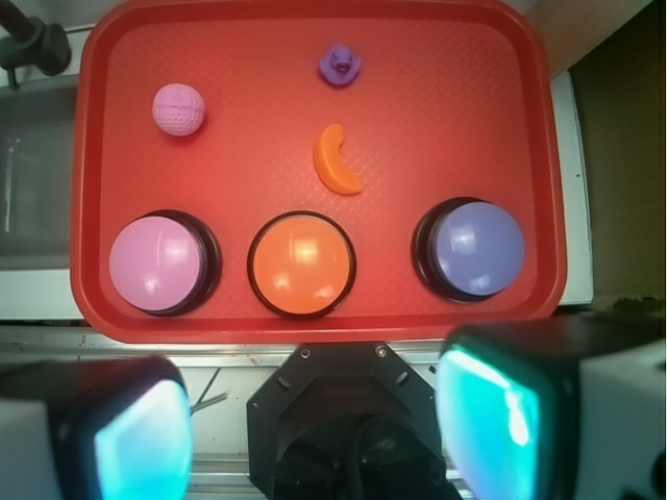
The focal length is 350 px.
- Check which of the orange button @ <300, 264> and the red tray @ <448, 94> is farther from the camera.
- The red tray.
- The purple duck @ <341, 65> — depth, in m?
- 0.275 m.
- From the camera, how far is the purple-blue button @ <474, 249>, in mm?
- 255 mm.
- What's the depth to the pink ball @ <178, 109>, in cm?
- 25.9 cm.
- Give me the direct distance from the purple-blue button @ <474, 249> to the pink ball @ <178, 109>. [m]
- 0.249 m.
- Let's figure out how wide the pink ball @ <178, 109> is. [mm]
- 39 mm.
